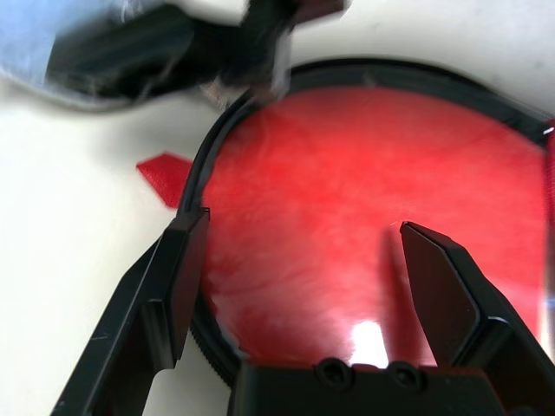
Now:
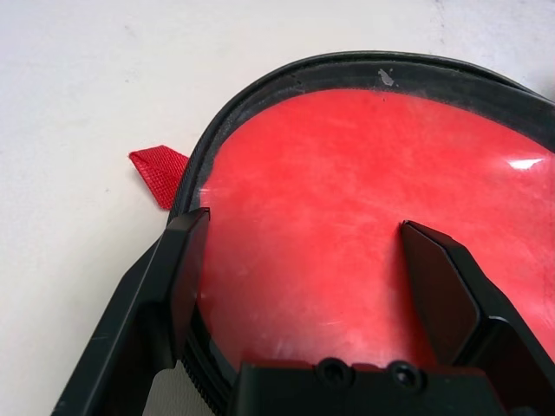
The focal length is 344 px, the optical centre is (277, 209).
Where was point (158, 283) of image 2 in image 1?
on the gripper
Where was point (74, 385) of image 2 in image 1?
on the gripper
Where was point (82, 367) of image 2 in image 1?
on the gripper
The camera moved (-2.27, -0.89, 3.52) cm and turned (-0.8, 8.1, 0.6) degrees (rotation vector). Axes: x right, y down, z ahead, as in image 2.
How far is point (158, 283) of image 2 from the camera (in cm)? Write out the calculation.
In image 1: it moves with the camera, so can't triangulate
Depth by eye ≈ 8.1 cm
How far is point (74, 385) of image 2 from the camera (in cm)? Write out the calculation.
In image 1: it moves with the camera, so can't triangulate
Depth by eye ≈ 5.9 cm
